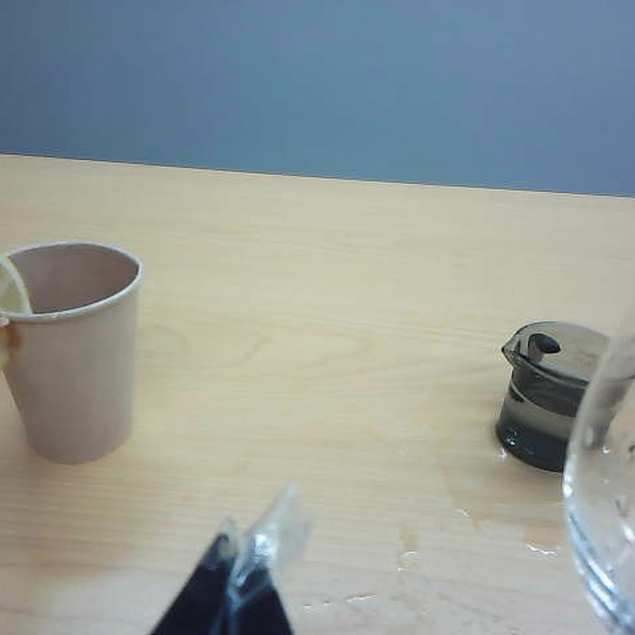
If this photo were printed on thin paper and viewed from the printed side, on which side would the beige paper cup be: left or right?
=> left
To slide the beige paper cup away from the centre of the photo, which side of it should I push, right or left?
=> right
